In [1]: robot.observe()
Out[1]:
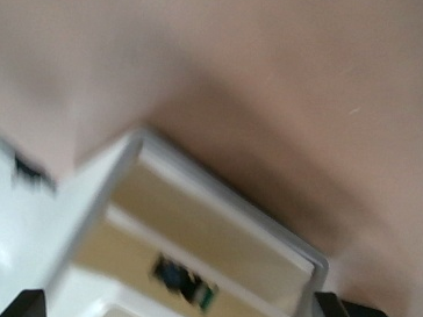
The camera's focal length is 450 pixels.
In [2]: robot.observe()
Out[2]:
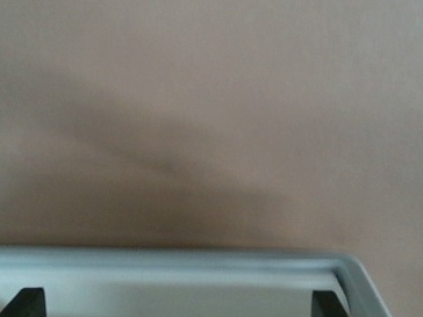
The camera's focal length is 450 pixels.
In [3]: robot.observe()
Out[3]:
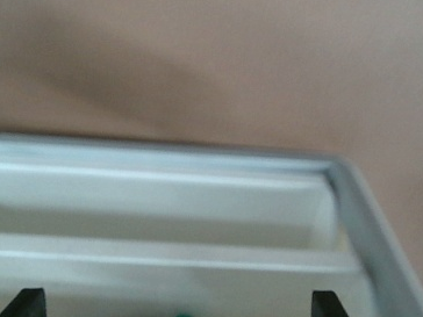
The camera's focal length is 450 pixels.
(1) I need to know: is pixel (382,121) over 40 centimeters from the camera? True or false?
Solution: False
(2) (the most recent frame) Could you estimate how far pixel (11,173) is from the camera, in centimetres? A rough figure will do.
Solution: The camera is 26 centimeters from pixel (11,173).
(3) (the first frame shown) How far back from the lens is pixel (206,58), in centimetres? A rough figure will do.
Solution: Roughly 31 centimeters from the viewpoint.
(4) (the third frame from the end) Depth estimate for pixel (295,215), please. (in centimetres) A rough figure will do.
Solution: About 47 centimeters.
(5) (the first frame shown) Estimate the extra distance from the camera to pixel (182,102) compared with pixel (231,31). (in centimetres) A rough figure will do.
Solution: Looks like 11 centimeters.
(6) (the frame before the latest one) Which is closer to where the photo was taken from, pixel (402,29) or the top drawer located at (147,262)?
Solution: That would be pixel (402,29).
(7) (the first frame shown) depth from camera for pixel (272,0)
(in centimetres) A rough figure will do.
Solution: The camera is 24 centimeters from pixel (272,0).
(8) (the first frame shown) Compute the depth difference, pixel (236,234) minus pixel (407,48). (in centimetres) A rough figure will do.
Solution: 30 centimeters.
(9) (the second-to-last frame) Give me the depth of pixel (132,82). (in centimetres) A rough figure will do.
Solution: Pixel (132,82) sits about 26 centimeters away.
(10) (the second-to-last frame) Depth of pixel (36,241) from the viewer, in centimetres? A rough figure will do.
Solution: Around 31 centimeters.
